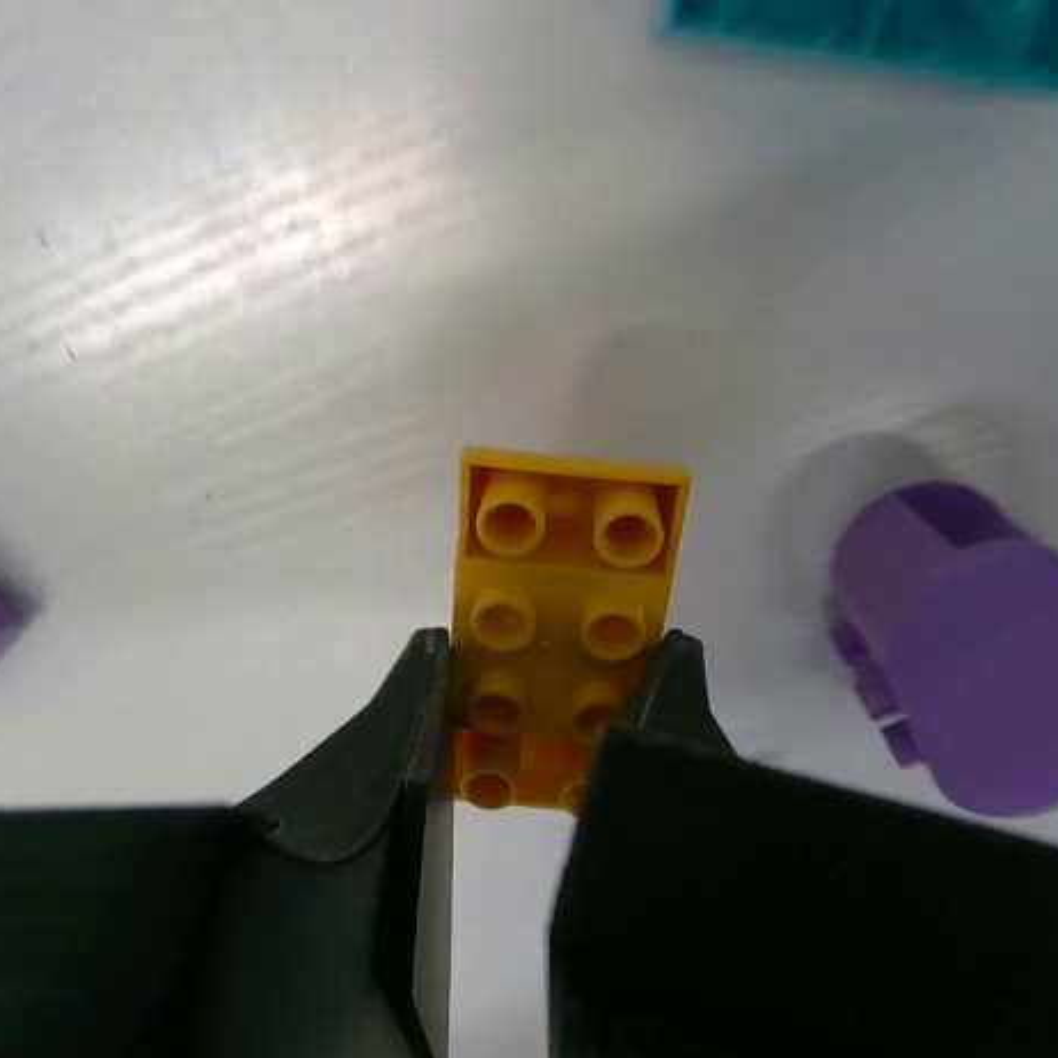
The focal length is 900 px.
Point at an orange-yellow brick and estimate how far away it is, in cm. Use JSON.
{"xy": [569, 539], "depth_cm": 13.0}
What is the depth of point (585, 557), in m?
0.130
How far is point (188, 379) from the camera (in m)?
0.170
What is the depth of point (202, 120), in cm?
15.2
